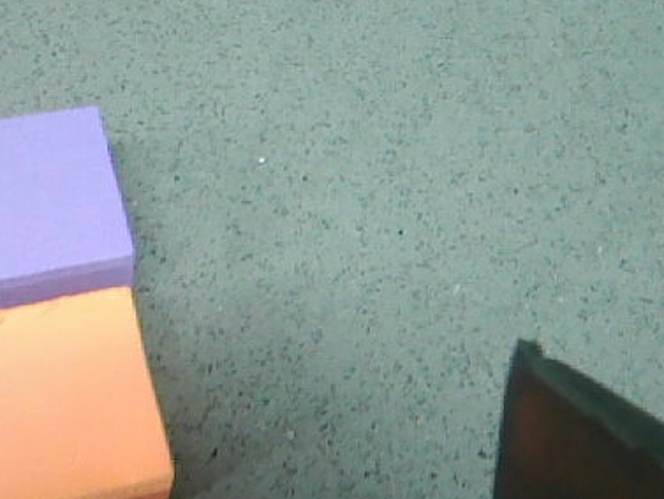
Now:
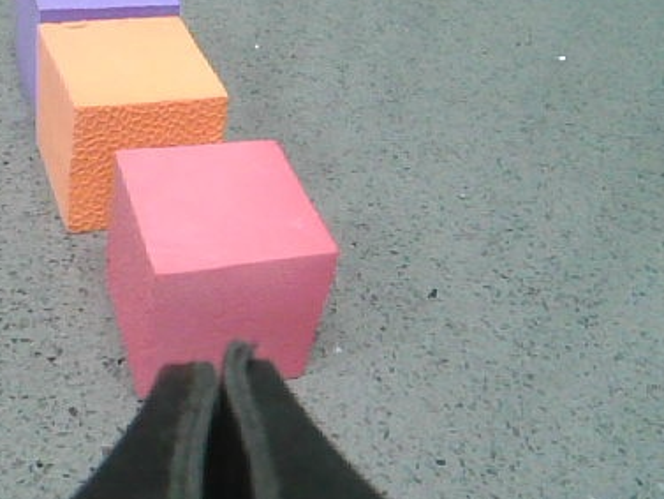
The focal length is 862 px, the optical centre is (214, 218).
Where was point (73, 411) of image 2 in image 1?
out of view
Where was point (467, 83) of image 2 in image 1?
[525, 219]
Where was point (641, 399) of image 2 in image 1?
out of view
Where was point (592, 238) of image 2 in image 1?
out of view
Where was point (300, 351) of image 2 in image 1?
out of view
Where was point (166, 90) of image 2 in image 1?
[91, 472]
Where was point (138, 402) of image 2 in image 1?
out of view
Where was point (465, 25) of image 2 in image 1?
[542, 95]
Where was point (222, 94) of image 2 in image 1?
[166, 470]
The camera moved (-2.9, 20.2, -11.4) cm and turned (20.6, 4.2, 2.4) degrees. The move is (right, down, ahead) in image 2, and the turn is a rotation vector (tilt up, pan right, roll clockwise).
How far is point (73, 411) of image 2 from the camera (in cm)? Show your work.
Match in image 1: out of view, so can't triangulate
Depth by eye ~ 27.6 cm
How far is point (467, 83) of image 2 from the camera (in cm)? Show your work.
Match in image 1: (525, 219)
Lens distortion: small
Corrected for the turn = (525, 219) rotated by (-20.6, -4.2, -2.4) degrees = (479, 526)
Shift in y = 526 - 83 = 443 px
Pixels from centre = 526 - 218 = 308 px
Depth = (focal length * move down - pixels from centre * move ahead) / shift = (862 * 20.2 - 308 * (-11.4)) / 443 = (17412.4 - (-3511.2)) / 443 = 20923.6 / 443 = 47.2 cm
